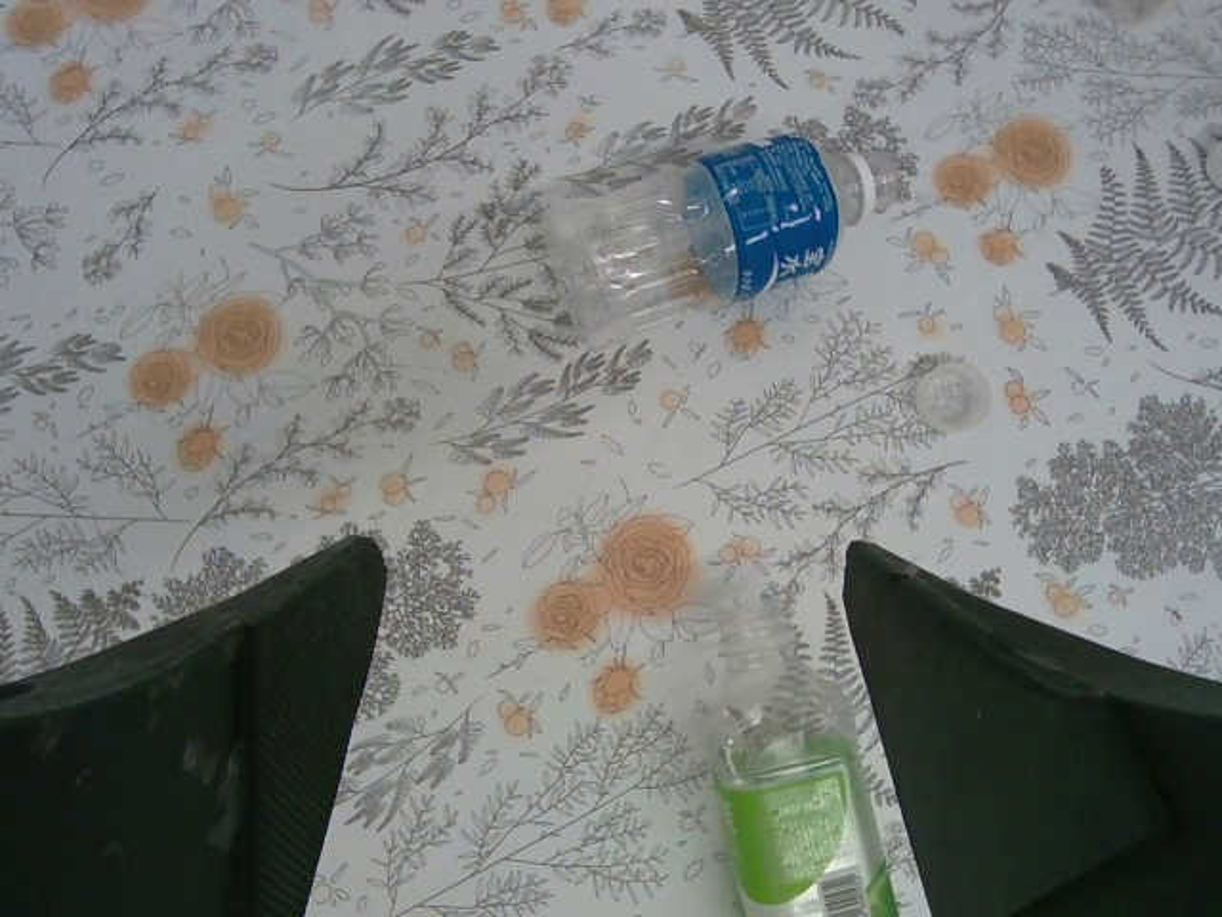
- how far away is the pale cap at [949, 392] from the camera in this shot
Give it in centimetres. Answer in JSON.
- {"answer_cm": 36.0}
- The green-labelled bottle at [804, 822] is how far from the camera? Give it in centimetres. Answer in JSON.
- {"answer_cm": 27.2}
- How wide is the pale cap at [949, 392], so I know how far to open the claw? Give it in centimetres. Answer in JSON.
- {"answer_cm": 3.5}
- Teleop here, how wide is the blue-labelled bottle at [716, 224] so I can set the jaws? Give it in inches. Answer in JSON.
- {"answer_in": 2.5}
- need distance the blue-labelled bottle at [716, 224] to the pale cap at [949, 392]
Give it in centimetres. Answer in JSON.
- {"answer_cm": 14.4}
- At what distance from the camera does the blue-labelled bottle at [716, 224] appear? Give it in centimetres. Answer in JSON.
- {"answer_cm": 31.6}
